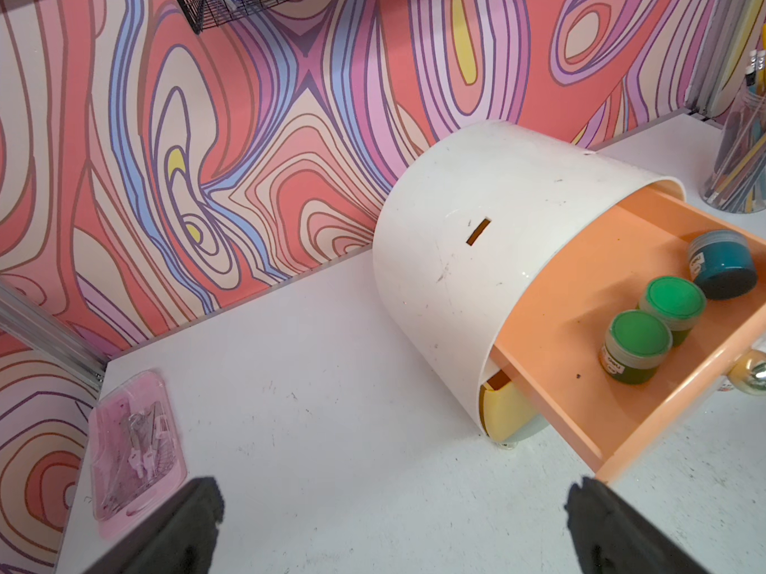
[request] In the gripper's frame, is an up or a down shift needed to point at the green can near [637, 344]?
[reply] down
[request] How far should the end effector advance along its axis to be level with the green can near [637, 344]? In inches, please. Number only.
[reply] 5.0
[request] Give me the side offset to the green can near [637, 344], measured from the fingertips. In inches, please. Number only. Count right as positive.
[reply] 5.9
